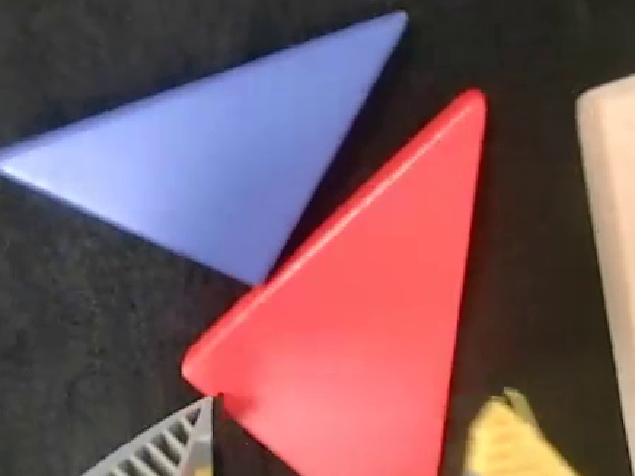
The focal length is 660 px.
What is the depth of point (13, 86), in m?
0.106
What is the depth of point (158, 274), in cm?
11.9
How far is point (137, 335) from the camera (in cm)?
12.4
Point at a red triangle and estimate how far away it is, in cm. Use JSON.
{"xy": [351, 319], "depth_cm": 11.8}
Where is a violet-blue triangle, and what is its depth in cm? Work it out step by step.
Location: (206, 159)
Opposite edges: (192, 82), (262, 281)
Size in pixels = √((262 - 192)² + (281 - 82)²) = 211 px
True size ≈ 3.4 cm
Distance from the camera = focal length · true size / size in pixels = 660 · 3.4 / 211 = 10.6 cm
